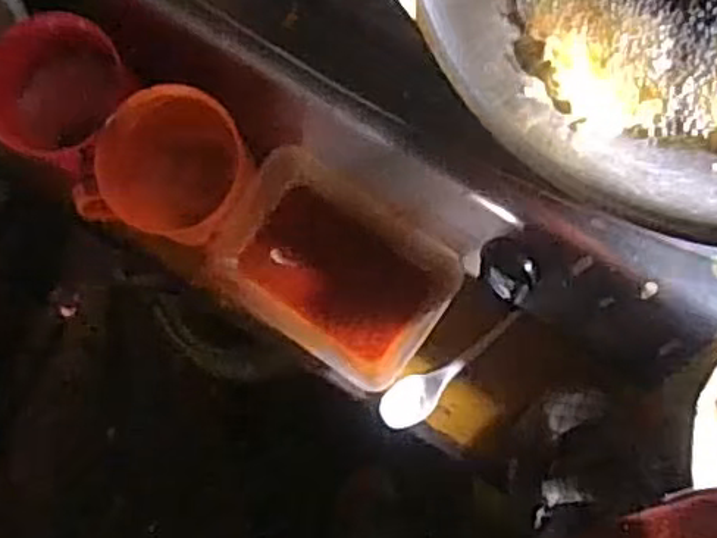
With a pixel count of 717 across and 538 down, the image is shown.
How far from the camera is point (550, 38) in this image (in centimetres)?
52.2

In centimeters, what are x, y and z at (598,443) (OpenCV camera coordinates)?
(17.5, 12.7, 62.3)

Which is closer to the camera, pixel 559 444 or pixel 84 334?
pixel 559 444

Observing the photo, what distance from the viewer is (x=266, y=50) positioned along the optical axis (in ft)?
2.043

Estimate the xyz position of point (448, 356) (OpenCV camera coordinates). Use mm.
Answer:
(71, 69, 672)

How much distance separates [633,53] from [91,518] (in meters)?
1.129

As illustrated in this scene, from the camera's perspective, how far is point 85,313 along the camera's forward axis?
139.8 cm

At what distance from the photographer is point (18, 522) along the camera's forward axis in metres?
1.333

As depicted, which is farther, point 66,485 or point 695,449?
point 66,485

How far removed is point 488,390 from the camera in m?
0.666

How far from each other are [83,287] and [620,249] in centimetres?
104.0

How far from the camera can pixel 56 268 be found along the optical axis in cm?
140.0

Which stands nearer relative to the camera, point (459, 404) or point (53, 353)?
point (459, 404)

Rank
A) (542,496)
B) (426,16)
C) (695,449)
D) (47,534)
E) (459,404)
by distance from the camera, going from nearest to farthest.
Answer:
1. (426,16)
2. (695,449)
3. (542,496)
4. (459,404)
5. (47,534)

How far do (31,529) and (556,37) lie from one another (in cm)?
116.5

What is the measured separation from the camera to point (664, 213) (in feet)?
1.504

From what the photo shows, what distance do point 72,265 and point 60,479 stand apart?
1.137ft

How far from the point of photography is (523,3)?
1.755 ft

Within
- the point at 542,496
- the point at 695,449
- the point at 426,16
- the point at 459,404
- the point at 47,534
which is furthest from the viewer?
the point at 47,534

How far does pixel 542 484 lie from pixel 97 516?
0.929m

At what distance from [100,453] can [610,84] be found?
1.079 meters

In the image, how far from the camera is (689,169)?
1.671 feet

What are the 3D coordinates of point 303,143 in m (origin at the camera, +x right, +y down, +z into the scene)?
(-0.042, -0.095, 0.643)
